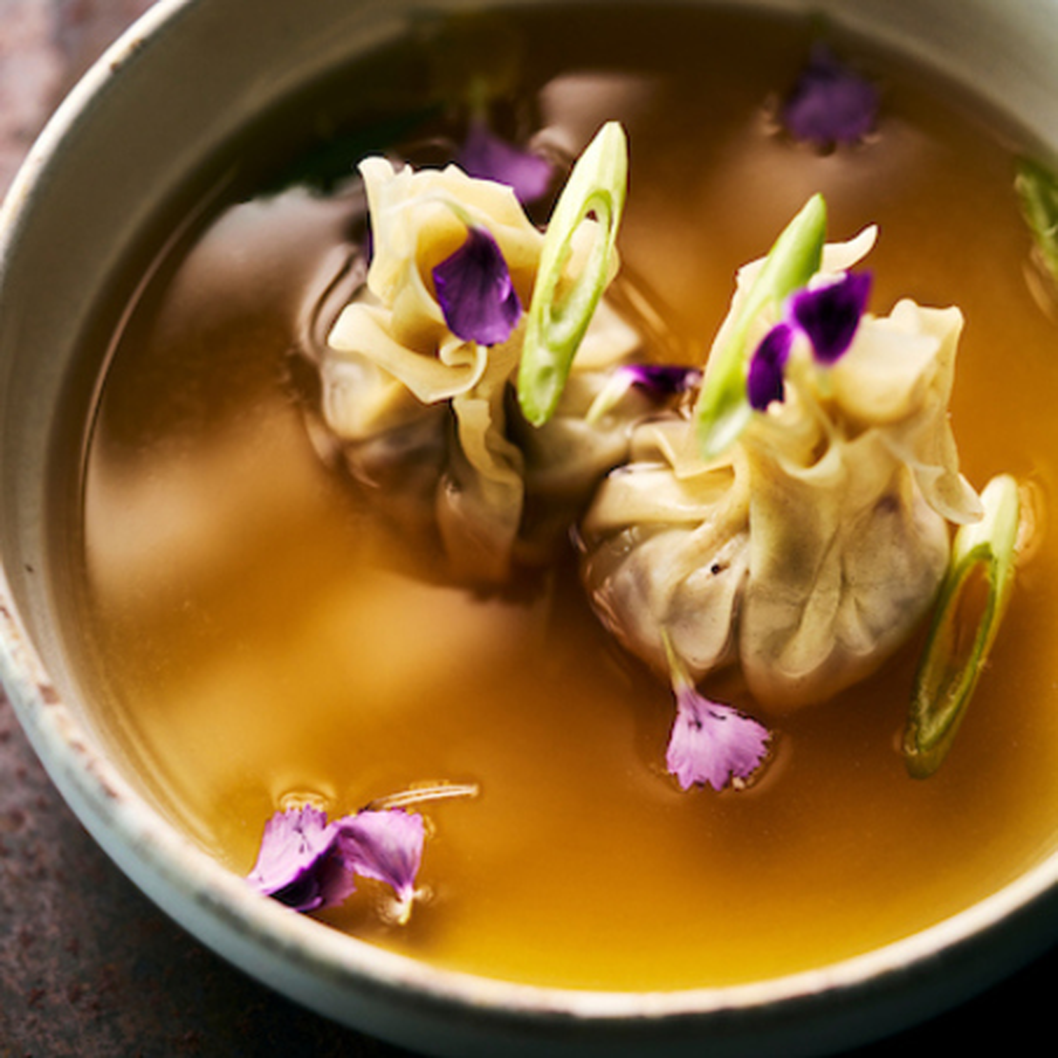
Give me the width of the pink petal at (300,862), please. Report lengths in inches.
0.4 inches
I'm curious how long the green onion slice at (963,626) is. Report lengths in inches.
1.3 inches
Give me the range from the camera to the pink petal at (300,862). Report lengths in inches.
9.0 inches
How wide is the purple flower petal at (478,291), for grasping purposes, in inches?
0.3 inches
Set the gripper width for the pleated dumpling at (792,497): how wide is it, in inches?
1.8 inches
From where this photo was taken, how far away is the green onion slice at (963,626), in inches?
9.6 inches
